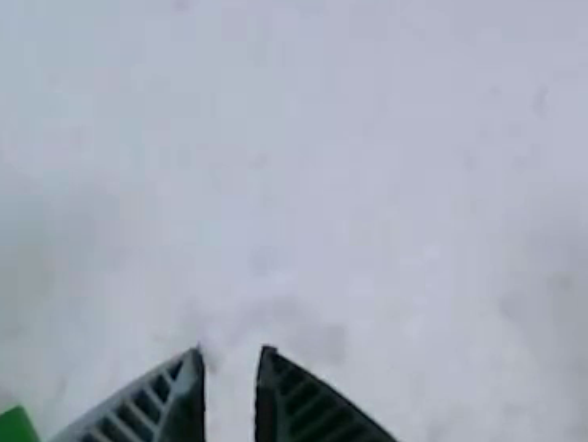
**Which sits closer to the camera, the surface at x=252, y=158 or the surface at x=550, y=90, in this frame?**
The surface at x=252, y=158 is closer to the camera.

**how far away is the surface at x=31, y=51 from the surface at x=276, y=15**
The distance is about 0.074 m.

**The surface at x=31, y=51 — depth?**
Around 0.202 m.

**Estimate the distance from the camera to the surface at x=276, y=15.**
0.225 m, roughly.

**What's the z-distance of the surface at x=446, y=192 from the camera?**
0.220 m from the camera.

